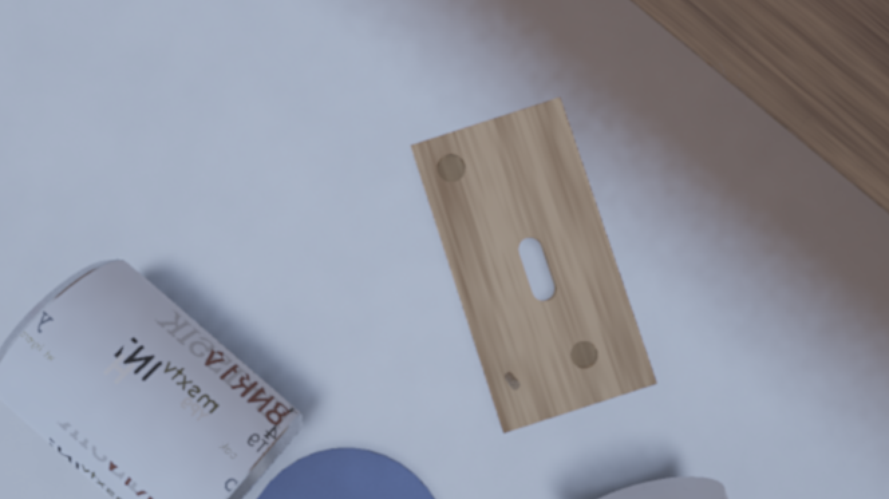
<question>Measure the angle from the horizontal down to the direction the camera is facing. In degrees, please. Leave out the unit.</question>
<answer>88</answer>
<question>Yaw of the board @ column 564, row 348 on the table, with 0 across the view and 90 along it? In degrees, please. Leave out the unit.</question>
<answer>72</answer>
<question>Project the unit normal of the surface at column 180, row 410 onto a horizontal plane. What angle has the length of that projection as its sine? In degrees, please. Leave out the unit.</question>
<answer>26</answer>
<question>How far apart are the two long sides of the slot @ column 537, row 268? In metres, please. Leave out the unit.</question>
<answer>0.01</answer>
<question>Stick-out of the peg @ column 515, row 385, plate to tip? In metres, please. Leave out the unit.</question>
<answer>0.03</answer>
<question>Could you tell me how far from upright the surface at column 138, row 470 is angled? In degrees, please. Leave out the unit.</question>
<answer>73</answer>
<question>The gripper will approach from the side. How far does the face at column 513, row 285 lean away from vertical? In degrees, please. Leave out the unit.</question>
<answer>90</answer>
